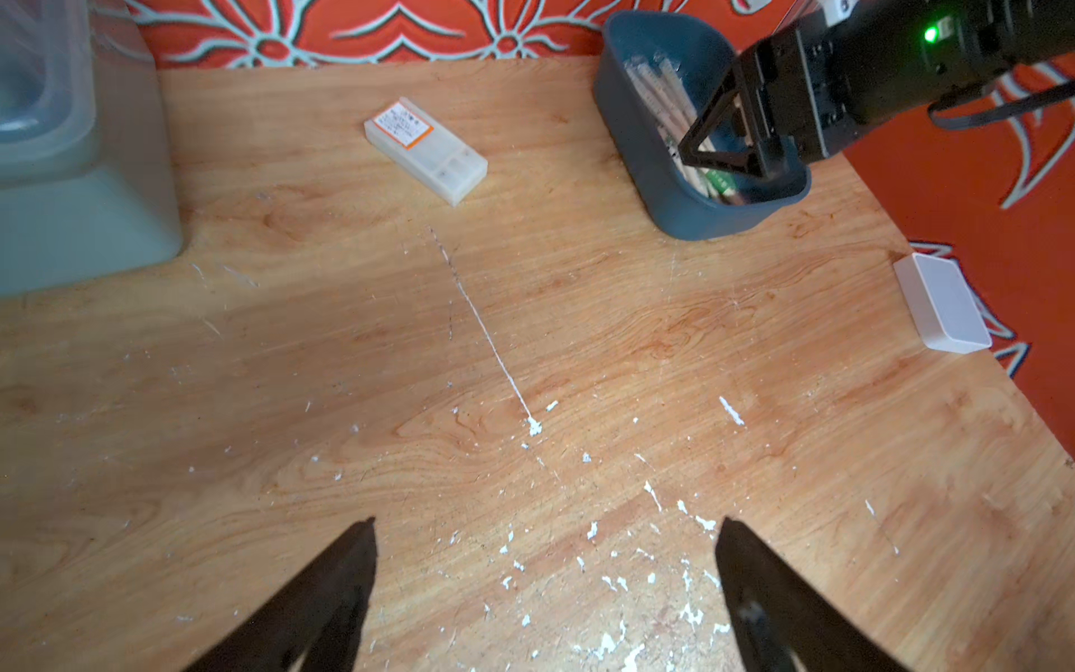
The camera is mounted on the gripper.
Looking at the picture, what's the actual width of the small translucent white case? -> My estimate is 52mm.
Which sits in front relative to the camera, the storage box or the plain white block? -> Should be the storage box.
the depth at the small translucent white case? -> 321mm.
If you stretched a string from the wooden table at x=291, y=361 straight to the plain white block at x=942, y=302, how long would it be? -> Straight line: 637mm.
